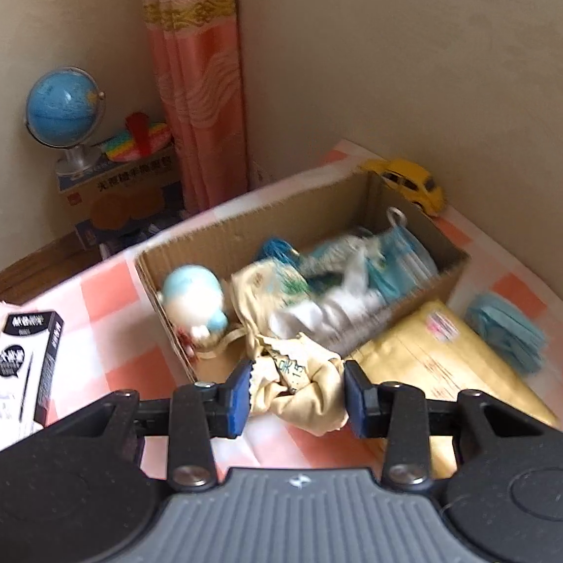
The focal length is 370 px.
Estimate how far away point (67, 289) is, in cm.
32.6
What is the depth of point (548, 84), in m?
0.24
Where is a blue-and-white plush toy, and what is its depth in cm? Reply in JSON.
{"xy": [196, 299], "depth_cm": 24.8}
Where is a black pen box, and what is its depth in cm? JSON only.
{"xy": [15, 378], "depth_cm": 24.0}
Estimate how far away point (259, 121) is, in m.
0.74
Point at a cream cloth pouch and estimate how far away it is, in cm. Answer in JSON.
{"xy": [298, 388], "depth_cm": 14.1}
